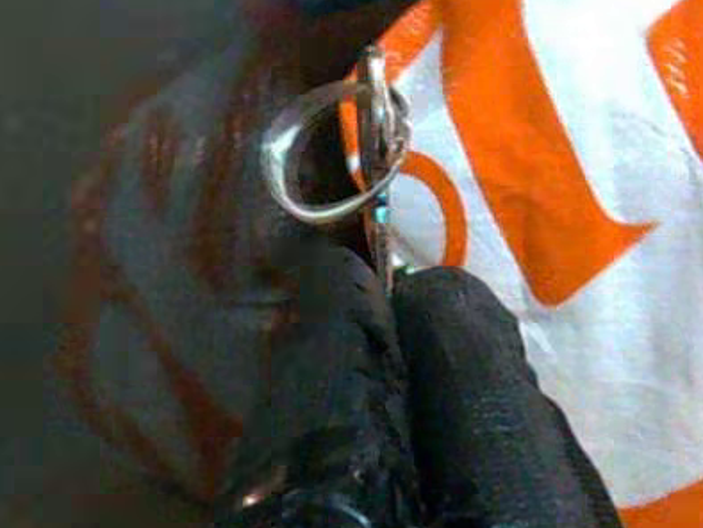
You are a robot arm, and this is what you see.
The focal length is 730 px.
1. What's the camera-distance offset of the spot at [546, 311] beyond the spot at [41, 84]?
~1.8 inches
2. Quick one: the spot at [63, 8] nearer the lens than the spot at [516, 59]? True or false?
true
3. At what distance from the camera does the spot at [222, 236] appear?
~9.2 inches
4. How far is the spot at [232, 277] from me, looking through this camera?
~9.3 inches
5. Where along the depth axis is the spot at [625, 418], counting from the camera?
~8.9 inches
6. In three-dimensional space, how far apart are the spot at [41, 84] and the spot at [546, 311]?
~6.5 inches
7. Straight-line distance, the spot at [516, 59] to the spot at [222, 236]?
~4.4 inches
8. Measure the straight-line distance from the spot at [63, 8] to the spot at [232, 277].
~3.8 inches
